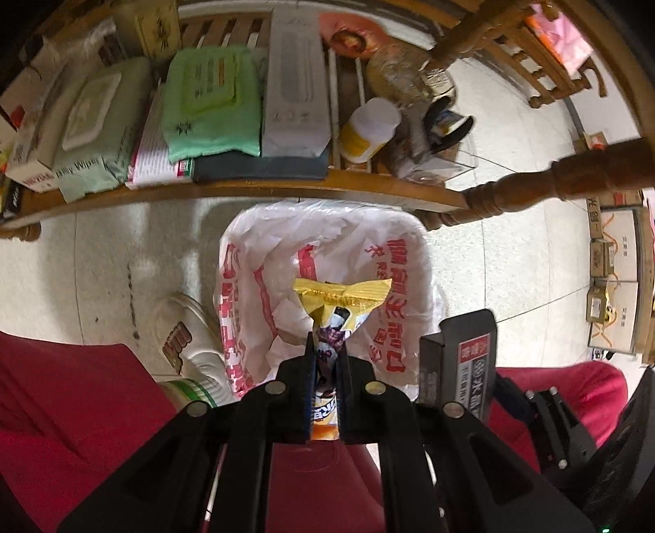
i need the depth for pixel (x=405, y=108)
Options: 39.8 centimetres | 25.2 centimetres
25.2 centimetres

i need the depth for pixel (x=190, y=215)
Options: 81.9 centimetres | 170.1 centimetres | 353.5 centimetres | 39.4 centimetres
39.4 centimetres

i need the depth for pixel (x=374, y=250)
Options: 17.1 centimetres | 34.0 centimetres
34.0 centimetres

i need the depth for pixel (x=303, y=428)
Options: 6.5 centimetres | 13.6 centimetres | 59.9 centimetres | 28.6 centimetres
6.5 centimetres

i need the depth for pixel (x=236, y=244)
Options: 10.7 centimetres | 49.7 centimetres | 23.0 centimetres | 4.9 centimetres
23.0 centimetres

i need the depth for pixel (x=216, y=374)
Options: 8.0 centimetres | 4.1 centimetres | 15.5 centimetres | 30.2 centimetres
30.2 centimetres

